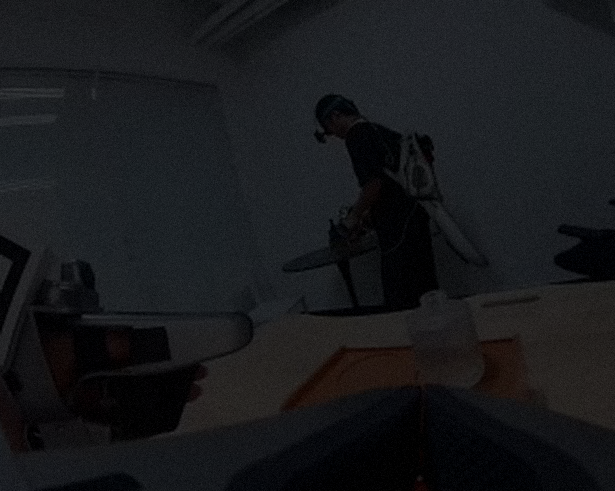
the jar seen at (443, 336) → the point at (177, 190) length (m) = 2.52
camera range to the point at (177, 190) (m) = 2.48
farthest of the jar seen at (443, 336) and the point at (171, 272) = point at (171, 272)
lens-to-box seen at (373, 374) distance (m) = 0.36
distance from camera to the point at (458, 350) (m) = 0.26
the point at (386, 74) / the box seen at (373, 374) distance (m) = 2.20
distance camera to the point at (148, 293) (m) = 2.22
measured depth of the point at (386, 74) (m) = 2.04
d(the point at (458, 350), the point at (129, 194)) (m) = 2.43
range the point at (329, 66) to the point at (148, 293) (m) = 2.08
